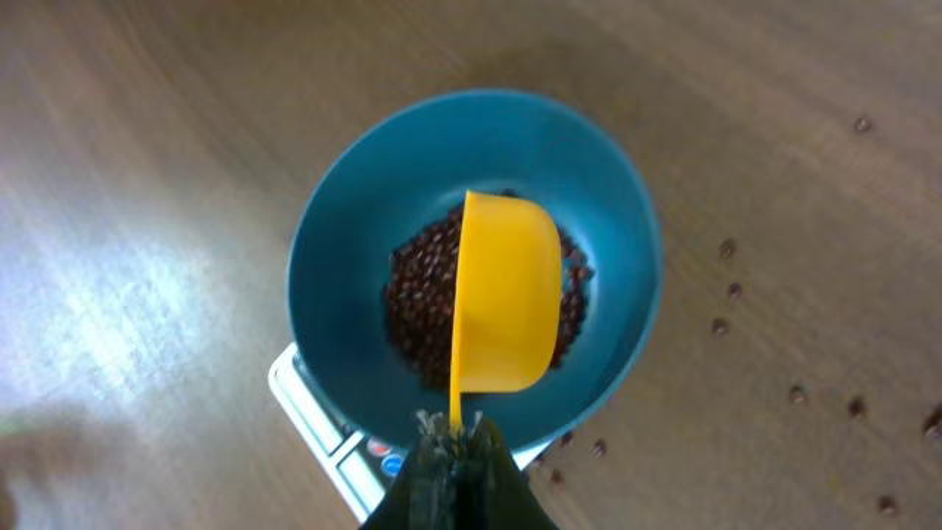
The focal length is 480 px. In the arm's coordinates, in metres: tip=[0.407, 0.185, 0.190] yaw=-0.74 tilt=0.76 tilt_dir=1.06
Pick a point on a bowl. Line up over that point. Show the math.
Bowl: at (482, 140)
Going straight down, the gripper lands at: (524, 426)
Gap right in the image ≈ -0.018 m
Gap up in the image ≈ 0.143 m
Image right, in the arm's axes = (cos(yaw), sin(yaw)) = (cos(-0.74), sin(-0.74)) = (0.738, -0.674)
Image up, in the arm's axes = (-sin(yaw), cos(yaw)) = (0.674, 0.738)
Move = gap right × image right + gap up × image up = -0.018 × (0.738, -0.674) + 0.143 × (0.674, 0.738) = (0.083, 0.118) m
New position = tip + move = (0.407, 0.185) + (0.083, 0.118) = (0.490, 0.303) m
Length of the move = √(0.083² + 0.118²) = 0.144 m
Lined up before the move (within 0.02 m)? 0.144 ≥ 0.02, so no
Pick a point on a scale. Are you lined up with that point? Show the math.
Scale: at (361, 463)
Going straight down, the gripper lands at: (524, 426)
Gap right in the image ≈ -0.102 m
Gap up in the image ≈ -0.023 m
Image right, in the arm's axes = (cos(yaw), sin(yaw)) = (cos(-0.74), sin(-0.74)) = (0.738, -0.674)
Image up, in the arm's axes = (-sin(yaw), cos(yaw)) = (0.674, 0.738)
Move = gap right × image right + gap up × image up = -0.102 × (0.738, -0.674) + (-0.023) × (0.674, 0.738) = (-0.091, 0.052) m
New position = tip + move = (0.407, 0.185) + (-0.091, 0.052) = (0.316, 0.237) m
Length of the move = √((-0.091)² + 0.052²) = 0.105 m
Lined up (within 0.02 m)? 0.105 ≥ 0.02, so no
